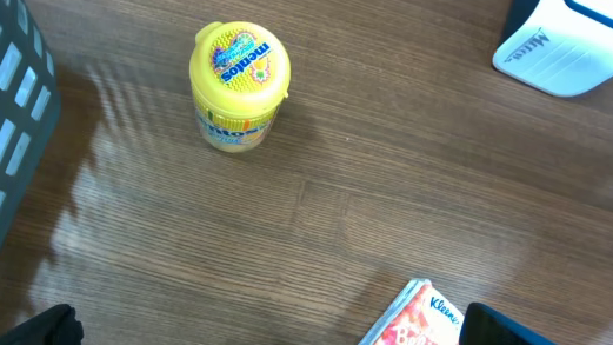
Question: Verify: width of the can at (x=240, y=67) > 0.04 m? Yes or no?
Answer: Yes

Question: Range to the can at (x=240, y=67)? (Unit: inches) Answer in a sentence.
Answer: The camera is separated from the can at (x=240, y=67) by 8.1 in.

